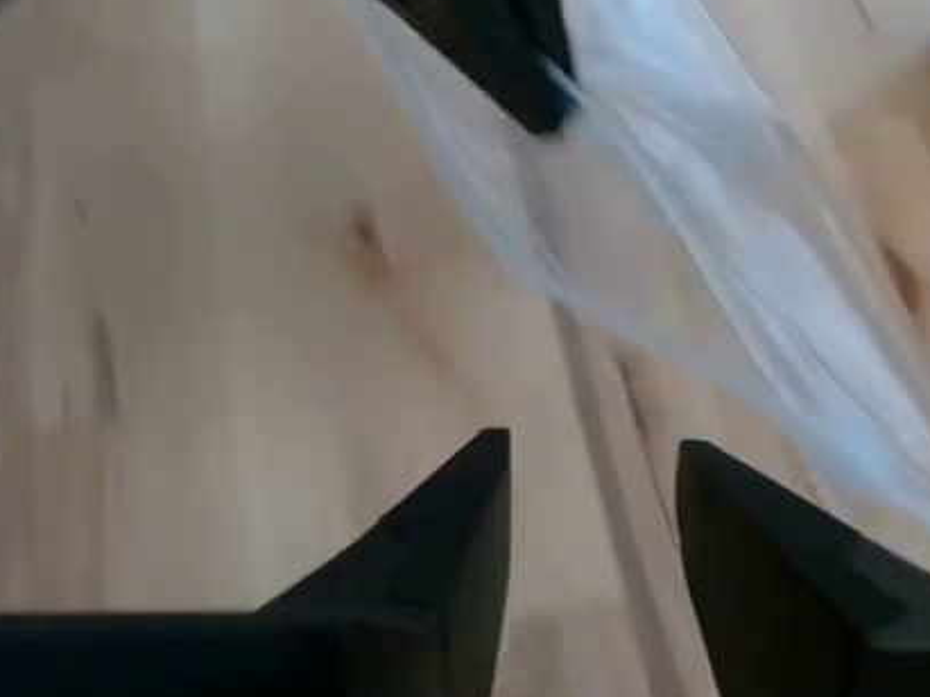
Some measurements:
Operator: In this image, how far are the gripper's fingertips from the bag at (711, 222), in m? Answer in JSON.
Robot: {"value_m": 0.154}
